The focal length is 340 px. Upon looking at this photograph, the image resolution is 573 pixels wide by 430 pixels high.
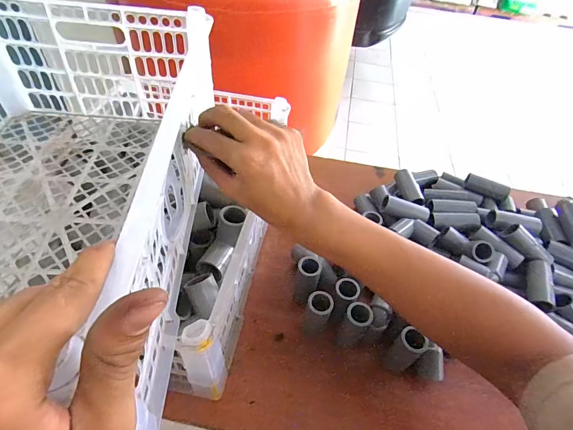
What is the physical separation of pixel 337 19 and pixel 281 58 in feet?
0.674

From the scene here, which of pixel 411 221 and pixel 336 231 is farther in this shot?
pixel 411 221

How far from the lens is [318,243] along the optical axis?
0.328 meters

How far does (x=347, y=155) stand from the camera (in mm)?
1807

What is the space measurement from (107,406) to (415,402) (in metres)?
0.375

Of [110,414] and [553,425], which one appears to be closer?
[110,414]

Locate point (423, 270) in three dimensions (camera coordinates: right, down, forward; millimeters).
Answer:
(124, 50, 309)

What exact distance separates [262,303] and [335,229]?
0.619ft

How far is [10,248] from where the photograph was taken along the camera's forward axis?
31.9 centimetres

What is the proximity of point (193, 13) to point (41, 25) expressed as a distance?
0.173 metres

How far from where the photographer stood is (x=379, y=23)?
1820 mm

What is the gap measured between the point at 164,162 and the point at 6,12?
33.5 cm

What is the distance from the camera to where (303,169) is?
0.328 meters

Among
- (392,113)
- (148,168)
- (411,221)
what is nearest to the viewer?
(148,168)

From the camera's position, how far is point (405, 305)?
12.62 inches

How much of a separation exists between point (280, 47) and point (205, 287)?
785 mm

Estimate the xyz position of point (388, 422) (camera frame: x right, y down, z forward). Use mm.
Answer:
(114, 233, 383)

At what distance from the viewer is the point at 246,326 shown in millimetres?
438

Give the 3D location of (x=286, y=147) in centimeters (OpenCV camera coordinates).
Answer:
(0.0, -6.0, 30.6)

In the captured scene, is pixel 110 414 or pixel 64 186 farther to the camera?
pixel 64 186

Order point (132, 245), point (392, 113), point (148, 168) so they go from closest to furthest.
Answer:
point (132, 245) < point (148, 168) < point (392, 113)

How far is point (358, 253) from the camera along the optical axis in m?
0.322

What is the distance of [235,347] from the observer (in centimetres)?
42.1
